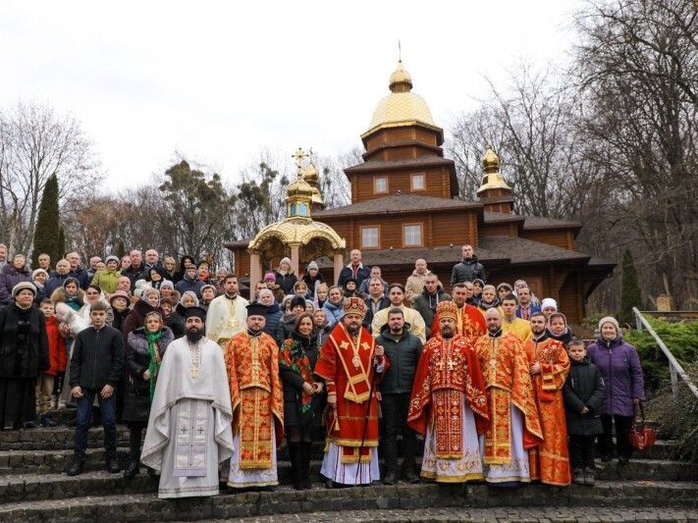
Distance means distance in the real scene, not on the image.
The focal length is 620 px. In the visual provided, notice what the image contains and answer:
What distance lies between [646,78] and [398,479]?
20.3m

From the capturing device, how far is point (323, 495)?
267 inches

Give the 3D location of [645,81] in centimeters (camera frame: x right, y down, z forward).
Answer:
(1057, -641, 2232)

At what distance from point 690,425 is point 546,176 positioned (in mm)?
29818

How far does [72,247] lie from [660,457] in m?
39.2

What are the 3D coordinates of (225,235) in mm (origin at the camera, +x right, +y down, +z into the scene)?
(-8246, -1701, 41211)

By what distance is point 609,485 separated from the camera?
714 centimetres

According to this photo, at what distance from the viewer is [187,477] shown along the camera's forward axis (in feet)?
20.7

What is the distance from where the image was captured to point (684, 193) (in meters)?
22.0

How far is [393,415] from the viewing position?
282 inches

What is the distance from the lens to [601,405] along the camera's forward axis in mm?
7076

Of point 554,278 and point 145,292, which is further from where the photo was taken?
point 554,278

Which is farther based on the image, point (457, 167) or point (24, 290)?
point (457, 167)

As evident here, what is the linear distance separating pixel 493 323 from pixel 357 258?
15.2 feet

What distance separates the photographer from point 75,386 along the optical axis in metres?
6.89

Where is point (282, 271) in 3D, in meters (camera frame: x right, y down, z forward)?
(-1.27, 0.19, 11.78)

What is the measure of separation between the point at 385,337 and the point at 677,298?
25.4 meters

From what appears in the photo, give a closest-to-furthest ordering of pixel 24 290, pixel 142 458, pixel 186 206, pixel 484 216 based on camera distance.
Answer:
pixel 142 458 → pixel 24 290 → pixel 484 216 → pixel 186 206

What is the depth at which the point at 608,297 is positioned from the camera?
1786 inches

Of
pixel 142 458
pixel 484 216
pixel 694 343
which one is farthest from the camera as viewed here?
pixel 484 216

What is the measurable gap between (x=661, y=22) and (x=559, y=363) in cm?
1926

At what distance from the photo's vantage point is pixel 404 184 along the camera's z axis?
29173mm

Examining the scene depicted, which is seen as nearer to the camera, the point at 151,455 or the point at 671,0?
the point at 151,455
